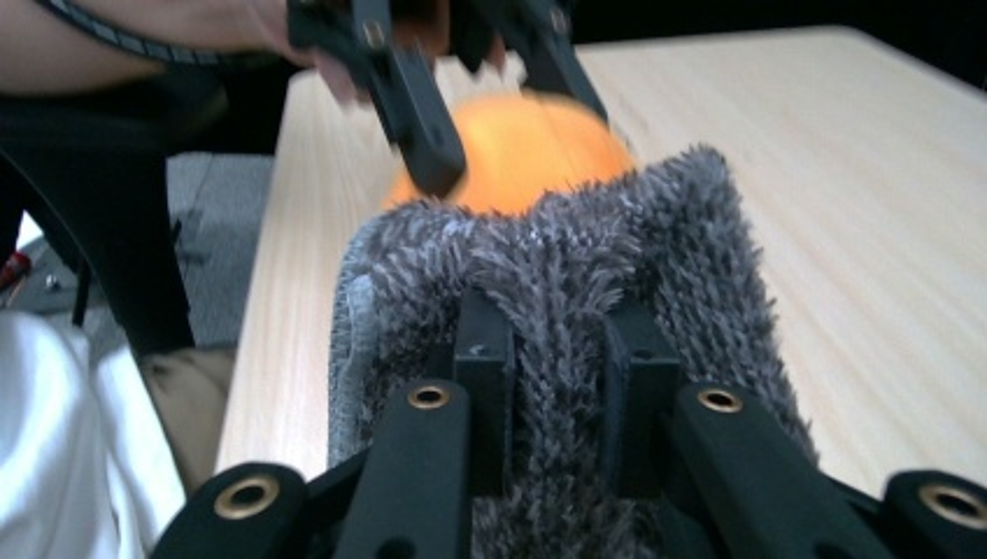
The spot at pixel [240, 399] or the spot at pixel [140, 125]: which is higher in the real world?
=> spot at pixel [140, 125]
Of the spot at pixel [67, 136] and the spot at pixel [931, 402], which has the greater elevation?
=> spot at pixel [67, 136]
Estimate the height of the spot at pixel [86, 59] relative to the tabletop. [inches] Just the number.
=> 3.3
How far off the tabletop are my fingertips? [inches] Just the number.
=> 4.6
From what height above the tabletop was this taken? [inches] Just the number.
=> 7.9
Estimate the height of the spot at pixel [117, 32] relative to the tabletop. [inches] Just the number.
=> 4.0
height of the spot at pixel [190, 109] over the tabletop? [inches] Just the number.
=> 1.8
